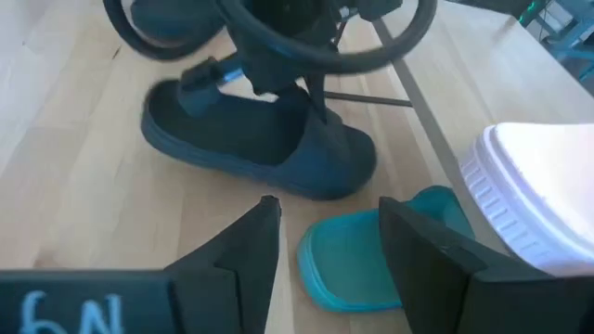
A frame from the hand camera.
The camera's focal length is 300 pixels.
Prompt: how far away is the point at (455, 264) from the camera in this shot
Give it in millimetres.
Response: 61 mm.

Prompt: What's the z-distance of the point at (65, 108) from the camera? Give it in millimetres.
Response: 288 mm.

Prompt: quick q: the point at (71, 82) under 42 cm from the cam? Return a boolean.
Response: True

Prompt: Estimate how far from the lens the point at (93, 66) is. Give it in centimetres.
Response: 33 cm.

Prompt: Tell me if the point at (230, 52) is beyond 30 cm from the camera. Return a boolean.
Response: True

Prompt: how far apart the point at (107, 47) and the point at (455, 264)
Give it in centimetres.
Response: 42 cm.

